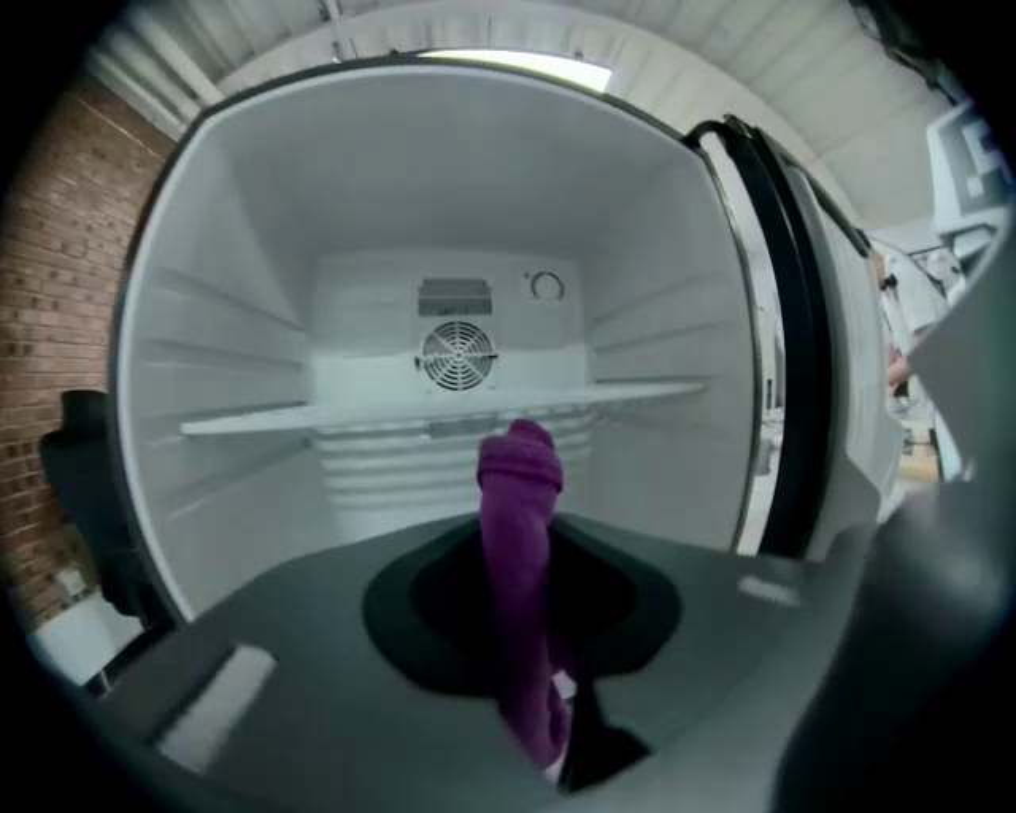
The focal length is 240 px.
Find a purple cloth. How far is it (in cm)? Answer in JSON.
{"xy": [519, 478], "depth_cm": 8.0}
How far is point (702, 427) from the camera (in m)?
0.16
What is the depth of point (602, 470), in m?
0.29
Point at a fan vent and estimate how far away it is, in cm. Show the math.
Pixel: (456, 356)
Edges: (432, 380), (482, 331)
Size in pixels = √((482 − 432)² + (380 − 331)²) = 70 px
Real size ≈ 7.9 cm
Distance from the camera = focal length × real size ÷ size in pixels = 240 × 7.9 ÷ 70 = 27.1 cm
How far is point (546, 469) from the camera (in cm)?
8.3
